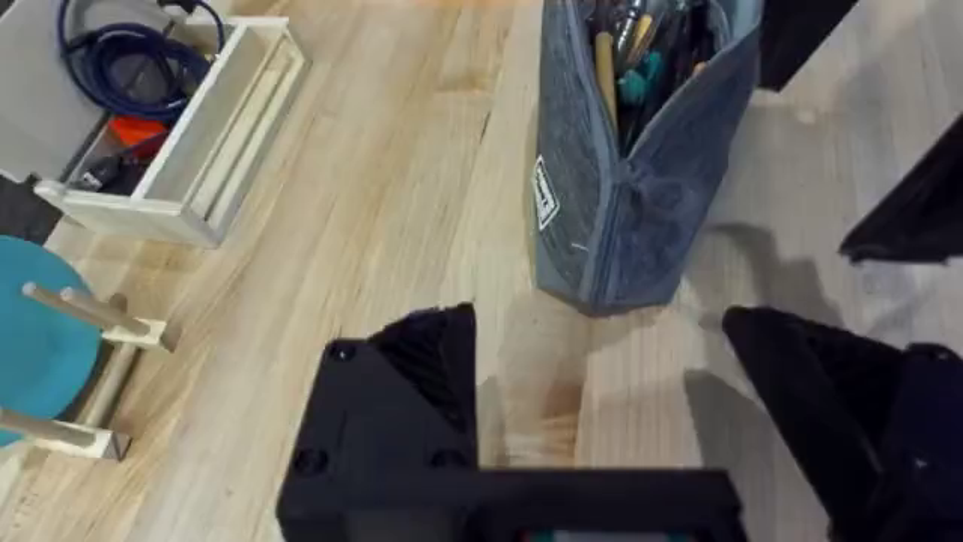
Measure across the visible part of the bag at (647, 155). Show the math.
True span ~ 9.8 cm
Edge pixels: (538, 147), (727, 161)
Span in the image = sqrt((727 - 538)**2 + (161 - 147)**2) = 190 px
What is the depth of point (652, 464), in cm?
26.5
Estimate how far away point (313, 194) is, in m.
0.384
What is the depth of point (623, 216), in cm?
24.9
